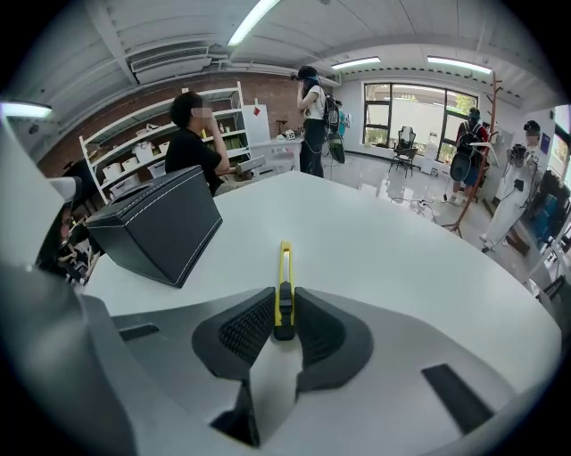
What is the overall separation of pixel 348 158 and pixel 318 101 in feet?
9.946

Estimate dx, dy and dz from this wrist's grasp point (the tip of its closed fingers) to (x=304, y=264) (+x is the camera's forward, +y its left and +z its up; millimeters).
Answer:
(29, -24, 11)

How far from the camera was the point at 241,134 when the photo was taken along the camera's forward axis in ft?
7.838

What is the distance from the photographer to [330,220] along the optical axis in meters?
0.187

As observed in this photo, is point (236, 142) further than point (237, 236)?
Yes

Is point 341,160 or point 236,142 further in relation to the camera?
point 236,142

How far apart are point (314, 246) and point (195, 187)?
16.3cm

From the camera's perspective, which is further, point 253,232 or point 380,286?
point 253,232

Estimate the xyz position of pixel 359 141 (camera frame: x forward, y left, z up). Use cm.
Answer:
(377.4, -234.9, 278.8)

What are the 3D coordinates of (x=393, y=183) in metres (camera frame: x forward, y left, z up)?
(2.100, -1.956, 0.783)

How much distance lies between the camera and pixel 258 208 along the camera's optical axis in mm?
232

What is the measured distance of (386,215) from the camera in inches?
7.13

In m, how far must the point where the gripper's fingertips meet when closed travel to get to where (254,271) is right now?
0.040

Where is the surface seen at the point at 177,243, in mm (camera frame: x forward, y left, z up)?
(119, 118, -20)

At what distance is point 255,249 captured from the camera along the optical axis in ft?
0.518

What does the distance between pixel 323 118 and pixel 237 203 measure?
4.912ft

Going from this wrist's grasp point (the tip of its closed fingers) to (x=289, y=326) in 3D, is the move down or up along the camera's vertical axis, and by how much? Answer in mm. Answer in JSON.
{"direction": "down", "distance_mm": 24}

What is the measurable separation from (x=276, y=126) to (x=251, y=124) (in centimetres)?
110.2

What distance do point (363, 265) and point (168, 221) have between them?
0.663 ft

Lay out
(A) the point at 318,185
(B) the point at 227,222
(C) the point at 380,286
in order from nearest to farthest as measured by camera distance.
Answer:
(C) the point at 380,286 → (B) the point at 227,222 → (A) the point at 318,185

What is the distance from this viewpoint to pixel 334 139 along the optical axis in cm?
133.8

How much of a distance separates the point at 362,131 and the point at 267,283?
519.6 centimetres

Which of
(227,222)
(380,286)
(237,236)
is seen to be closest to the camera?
(380,286)

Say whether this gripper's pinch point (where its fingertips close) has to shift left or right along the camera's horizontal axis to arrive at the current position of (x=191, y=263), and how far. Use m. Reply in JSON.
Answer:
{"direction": "left", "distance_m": 0.109}

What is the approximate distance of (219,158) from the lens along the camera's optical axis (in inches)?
27.78

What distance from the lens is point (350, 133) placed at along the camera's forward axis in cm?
383.4

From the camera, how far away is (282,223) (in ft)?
0.634
